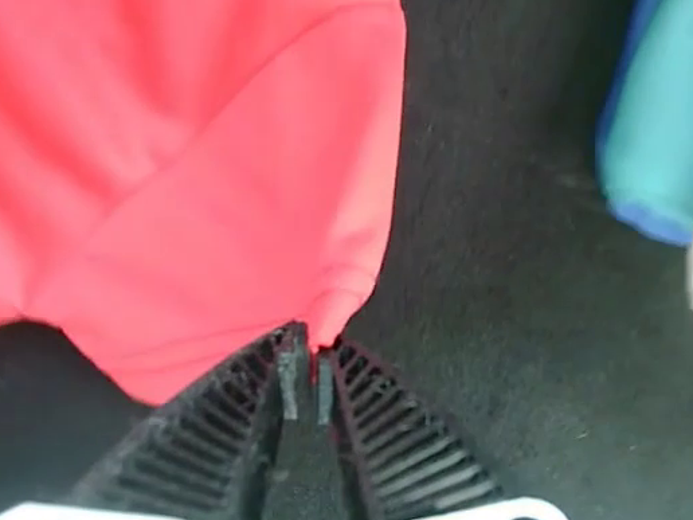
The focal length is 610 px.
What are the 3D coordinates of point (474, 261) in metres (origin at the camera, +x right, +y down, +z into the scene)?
(0.046, 0.000, 0.218)

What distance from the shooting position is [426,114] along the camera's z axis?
20.9cm

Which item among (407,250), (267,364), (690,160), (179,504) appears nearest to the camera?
(179,504)

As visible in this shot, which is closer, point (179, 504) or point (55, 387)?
point (179, 504)

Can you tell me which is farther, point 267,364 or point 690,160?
point 690,160

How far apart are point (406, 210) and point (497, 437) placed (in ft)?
0.30

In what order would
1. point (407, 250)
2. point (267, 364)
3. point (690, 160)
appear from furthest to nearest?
point (407, 250) > point (690, 160) > point (267, 364)

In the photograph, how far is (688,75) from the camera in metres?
0.18

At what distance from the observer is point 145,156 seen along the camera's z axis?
7.48 inches

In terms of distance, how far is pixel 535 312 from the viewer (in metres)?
0.22

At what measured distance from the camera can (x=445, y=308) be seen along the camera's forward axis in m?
0.22

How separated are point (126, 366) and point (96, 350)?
12mm

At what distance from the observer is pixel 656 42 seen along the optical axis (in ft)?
0.59

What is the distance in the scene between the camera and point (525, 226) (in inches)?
8.57

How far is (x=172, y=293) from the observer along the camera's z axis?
0.19 m

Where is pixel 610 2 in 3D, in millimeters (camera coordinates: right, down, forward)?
(89, -87, 206)

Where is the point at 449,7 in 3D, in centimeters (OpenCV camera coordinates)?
(3.4, -8.5, 20.4)

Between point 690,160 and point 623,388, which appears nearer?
point 690,160

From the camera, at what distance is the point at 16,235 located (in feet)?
0.63

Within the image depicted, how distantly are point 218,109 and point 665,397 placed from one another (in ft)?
0.62

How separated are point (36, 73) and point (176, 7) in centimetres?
4.7

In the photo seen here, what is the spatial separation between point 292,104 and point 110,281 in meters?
0.08
